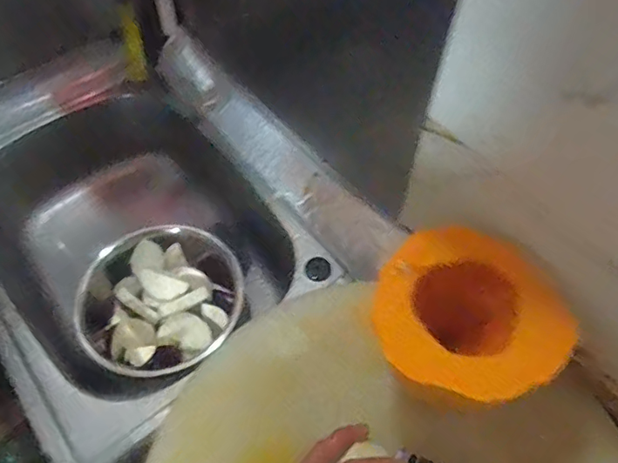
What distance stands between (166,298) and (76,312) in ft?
0.425

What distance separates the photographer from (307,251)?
736mm

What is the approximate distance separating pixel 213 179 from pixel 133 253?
241 millimetres

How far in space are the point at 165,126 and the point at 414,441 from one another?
73.8 cm

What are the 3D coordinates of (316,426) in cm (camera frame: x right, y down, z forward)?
(0.8, 19.6, 51.8)

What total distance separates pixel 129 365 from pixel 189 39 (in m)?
0.558

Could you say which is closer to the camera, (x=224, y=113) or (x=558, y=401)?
(x=558, y=401)

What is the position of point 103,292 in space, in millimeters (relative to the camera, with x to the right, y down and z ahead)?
(-332, 99, 830)

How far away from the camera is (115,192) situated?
1013mm

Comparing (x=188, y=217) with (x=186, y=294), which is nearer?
(x=186, y=294)

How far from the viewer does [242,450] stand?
1.651 ft

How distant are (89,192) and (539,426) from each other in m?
0.862

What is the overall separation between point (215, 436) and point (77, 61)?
707mm

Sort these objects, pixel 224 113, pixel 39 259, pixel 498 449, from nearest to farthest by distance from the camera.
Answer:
pixel 498 449, pixel 224 113, pixel 39 259

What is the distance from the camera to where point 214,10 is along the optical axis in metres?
0.916

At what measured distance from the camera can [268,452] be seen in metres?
0.507

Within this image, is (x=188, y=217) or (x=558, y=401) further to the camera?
(x=188, y=217)

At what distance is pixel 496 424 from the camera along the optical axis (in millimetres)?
512

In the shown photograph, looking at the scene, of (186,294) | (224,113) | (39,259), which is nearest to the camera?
(186,294)

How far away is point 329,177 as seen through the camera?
75.7cm

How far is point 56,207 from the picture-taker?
0.981m

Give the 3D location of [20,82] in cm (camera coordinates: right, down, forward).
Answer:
(-48.6, -25.2, 86.6)

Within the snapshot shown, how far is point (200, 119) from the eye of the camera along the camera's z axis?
902 mm
